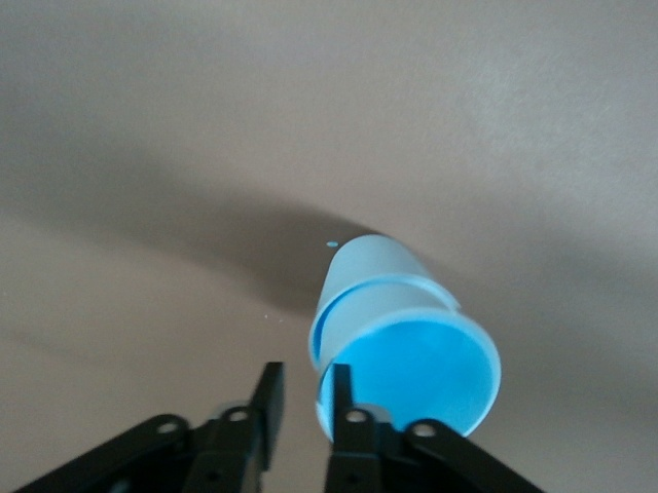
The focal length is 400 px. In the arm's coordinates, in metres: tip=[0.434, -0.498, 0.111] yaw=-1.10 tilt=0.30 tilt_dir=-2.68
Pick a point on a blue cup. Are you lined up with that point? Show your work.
Blue cup: pixel (424, 362)
Where the gripper would land: (310, 359)
Offset right in the image ≈ 0.055 m
Offset up in the image ≈ -0.005 m
Image right, in the arm's axes = (cos(yaw), sin(yaw)) = (cos(-1.10), sin(-1.10)) = (0.454, -0.891)
Image up, in the arm's axes = (-sin(yaw), cos(yaw)) = (0.891, 0.454)
Move = offset right · image right + offset up · image up = 0.055 · (0.454, -0.891) + (-0.005) · (0.891, 0.454) = (0.021, -0.051) m
Target = tip + move = (0.434, -0.498) + (0.021, -0.051) = (0.455, -0.549) m
Distance to move = √(0.021² + (-0.051)²) = 0.055 m
Lined up (within 0.02 m)? 0.055 ≥ 0.02, so no
